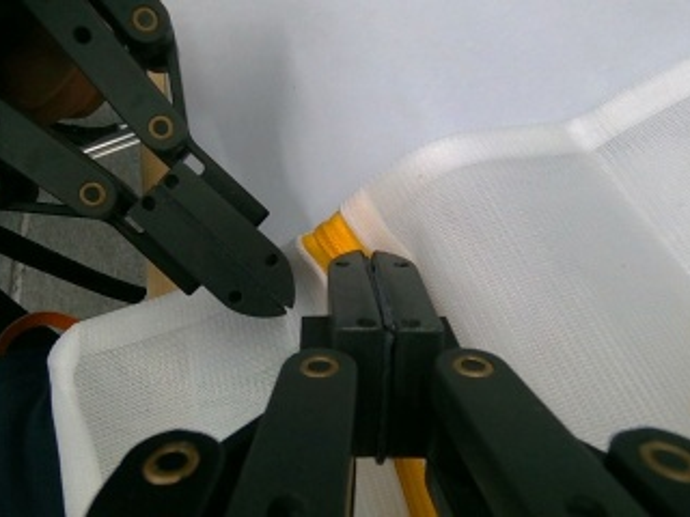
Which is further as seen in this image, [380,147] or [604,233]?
[380,147]

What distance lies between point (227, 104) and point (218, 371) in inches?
3.71

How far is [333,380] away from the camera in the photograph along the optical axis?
64 millimetres

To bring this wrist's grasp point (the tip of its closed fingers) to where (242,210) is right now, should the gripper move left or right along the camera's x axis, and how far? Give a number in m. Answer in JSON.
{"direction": "left", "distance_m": 0.029}

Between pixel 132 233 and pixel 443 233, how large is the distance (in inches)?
2.71

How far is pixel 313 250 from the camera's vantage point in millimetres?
105

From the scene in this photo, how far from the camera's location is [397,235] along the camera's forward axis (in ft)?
0.334

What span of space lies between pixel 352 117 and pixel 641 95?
78mm

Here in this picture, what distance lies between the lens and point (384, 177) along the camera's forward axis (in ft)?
0.375

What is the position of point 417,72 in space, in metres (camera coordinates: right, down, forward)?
(0.023, -0.060, 0.152)

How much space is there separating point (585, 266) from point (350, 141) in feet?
0.249

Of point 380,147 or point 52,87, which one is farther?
point 380,147

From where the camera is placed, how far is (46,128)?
3.72 inches

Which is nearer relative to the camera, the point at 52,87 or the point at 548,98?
the point at 52,87

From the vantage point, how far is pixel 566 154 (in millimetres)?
118

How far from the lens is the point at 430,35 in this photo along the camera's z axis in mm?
158

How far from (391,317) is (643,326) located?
0.185 feet

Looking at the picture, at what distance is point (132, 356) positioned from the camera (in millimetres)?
123

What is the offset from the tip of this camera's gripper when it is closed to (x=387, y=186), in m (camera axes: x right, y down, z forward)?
(0.005, -0.024, 0.001)

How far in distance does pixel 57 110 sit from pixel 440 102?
10.6 centimetres

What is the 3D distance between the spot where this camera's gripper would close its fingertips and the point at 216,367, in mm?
44

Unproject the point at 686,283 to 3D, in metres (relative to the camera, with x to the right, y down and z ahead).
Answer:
(0.073, 0.005, 0.101)

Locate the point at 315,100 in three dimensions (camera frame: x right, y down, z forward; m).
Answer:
(-0.010, -0.053, 0.155)

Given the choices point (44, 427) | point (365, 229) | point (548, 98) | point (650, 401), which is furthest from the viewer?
point (44, 427)

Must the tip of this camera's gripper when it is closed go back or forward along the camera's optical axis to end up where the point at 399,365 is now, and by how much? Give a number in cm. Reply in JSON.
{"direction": "back", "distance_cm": 3.9}

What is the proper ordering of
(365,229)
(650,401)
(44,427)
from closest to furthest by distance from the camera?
(650,401) < (365,229) < (44,427)

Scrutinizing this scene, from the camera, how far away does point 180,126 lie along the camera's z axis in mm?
98
